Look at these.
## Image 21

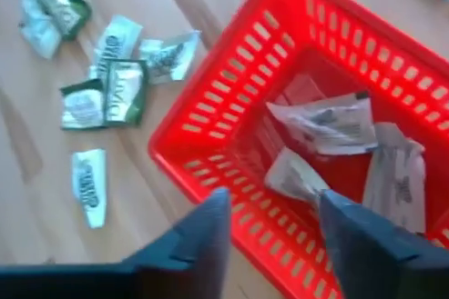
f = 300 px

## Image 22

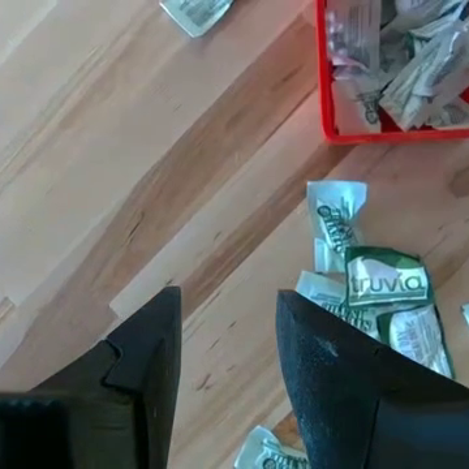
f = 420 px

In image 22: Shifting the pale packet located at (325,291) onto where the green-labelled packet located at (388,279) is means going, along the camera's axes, 37 mm right, 8 mm up and 7 mm back.
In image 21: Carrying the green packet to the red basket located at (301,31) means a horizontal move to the right in the frame.
